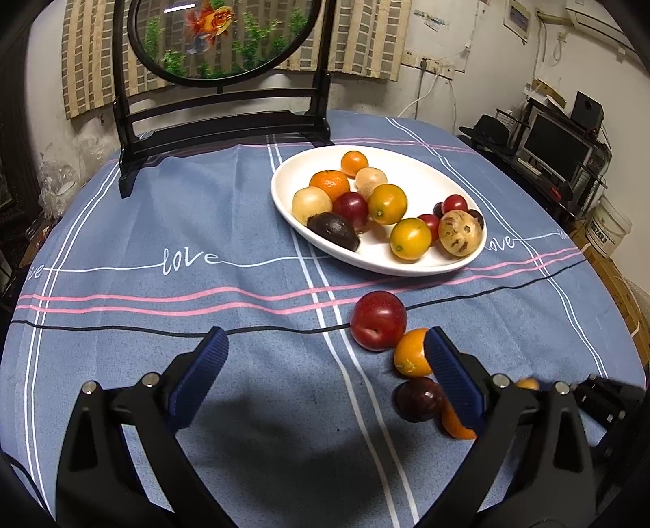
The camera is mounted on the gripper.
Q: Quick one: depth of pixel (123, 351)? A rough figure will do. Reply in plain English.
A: It's 13 cm away.
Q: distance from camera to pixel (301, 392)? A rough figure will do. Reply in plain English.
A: Depth: 15 cm.
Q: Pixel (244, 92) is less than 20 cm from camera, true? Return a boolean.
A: false
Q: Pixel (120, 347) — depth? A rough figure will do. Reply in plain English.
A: The depth is 14 cm.
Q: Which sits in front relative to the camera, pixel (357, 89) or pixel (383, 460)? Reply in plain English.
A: Closer: pixel (383, 460)
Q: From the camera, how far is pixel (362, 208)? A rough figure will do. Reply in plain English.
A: The camera is 23 cm from pixel (362, 208).
